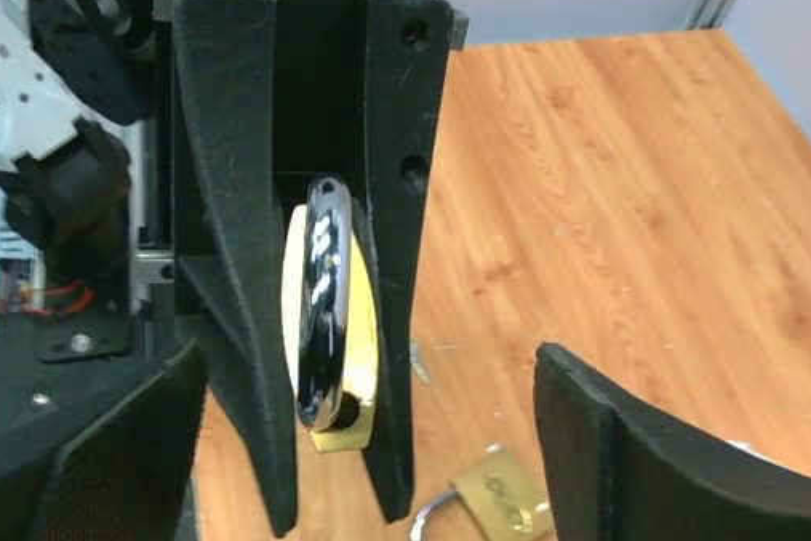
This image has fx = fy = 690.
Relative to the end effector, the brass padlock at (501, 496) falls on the right.
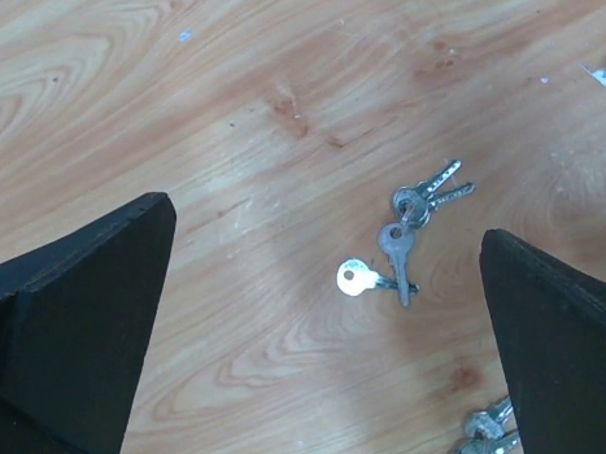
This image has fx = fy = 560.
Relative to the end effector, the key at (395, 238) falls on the right.
